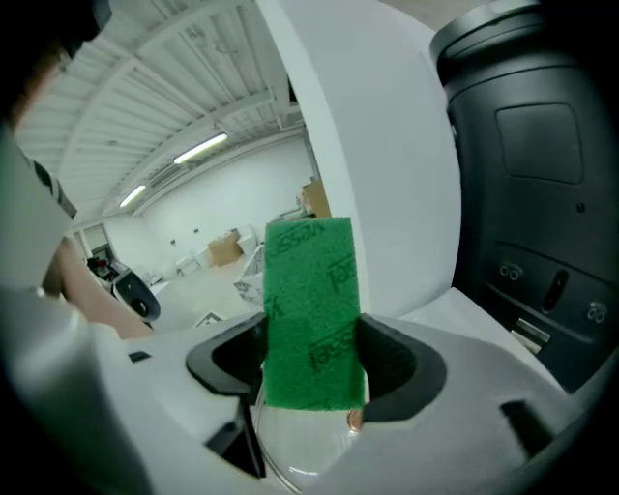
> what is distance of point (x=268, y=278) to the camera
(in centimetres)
9.9 centimetres.
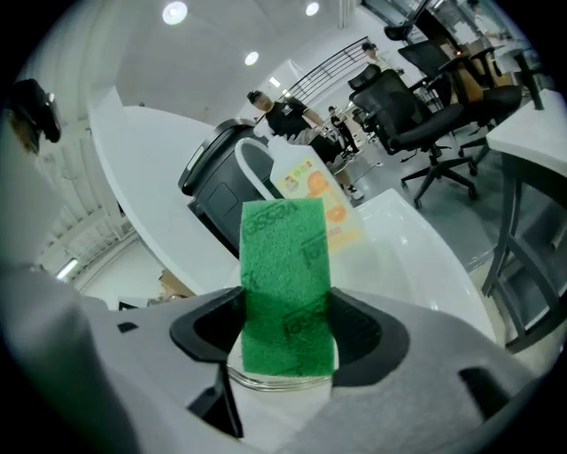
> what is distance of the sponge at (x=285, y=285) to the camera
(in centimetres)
8.9 centimetres.
